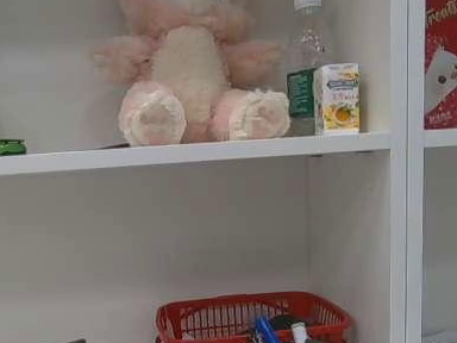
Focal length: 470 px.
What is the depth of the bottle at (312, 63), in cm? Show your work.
Actual span ≈ 5.0 cm
Endpoints: (287, 63), (327, 63)
Span in the image = 327 - 287 = 40 px
Distance = focal length × actual span / span in the image = 470 × 5.0 / 40 = 58.8 cm
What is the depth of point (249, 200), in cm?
73.2
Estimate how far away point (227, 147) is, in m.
0.476
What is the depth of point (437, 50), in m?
0.650
